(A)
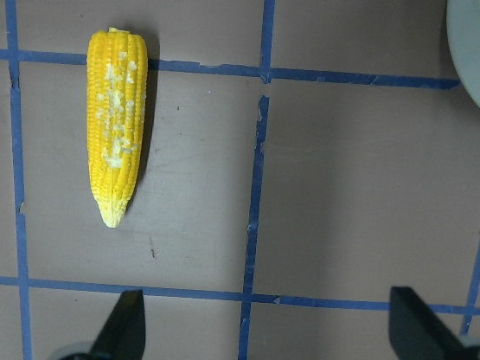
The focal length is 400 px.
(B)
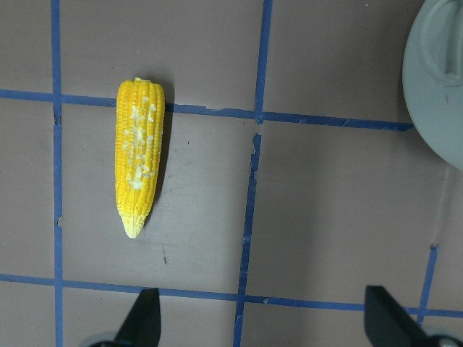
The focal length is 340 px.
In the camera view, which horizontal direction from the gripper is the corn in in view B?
left
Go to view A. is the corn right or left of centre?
left
